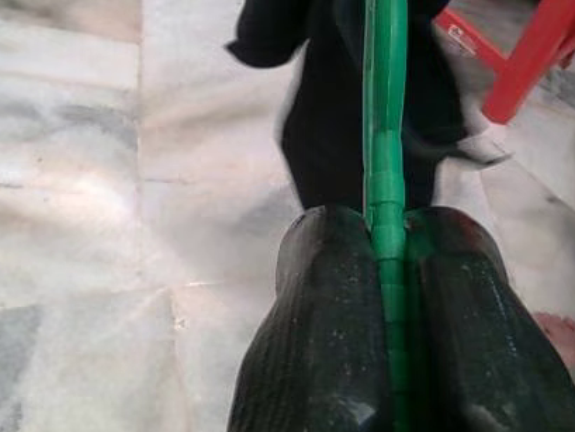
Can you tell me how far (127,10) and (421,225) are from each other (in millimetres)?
1203

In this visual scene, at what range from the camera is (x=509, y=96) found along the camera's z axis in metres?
1.16

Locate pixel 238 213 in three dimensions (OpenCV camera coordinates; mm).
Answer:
(-82, -6, 990)

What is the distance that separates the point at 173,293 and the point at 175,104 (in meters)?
0.36

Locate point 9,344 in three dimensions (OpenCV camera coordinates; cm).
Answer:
(-38.9, 17.9, 84.5)

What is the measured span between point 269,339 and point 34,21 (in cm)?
120.7

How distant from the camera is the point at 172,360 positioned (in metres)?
0.87

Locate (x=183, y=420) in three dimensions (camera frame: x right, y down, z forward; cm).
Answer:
(-14.6, 29.0, 83.8)

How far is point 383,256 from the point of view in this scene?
0.278ft

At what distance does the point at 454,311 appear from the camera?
0.208 feet

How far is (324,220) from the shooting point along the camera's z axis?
8.4 centimetres

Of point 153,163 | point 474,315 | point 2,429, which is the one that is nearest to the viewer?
point 474,315

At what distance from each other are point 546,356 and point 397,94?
6.1cm

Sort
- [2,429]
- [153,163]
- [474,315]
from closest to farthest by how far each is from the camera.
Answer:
[474,315] < [2,429] < [153,163]

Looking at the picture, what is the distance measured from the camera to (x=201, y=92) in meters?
1.10

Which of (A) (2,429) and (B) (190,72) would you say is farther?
(B) (190,72)

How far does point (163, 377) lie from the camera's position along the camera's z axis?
2.815 feet

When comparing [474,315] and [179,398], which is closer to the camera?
[474,315]

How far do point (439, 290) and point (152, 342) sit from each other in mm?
858

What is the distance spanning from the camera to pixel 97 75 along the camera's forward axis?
107.4 centimetres

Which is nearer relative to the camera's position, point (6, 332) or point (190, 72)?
point (6, 332)

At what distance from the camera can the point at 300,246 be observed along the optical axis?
0.08 m

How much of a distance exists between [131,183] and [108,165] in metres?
0.05
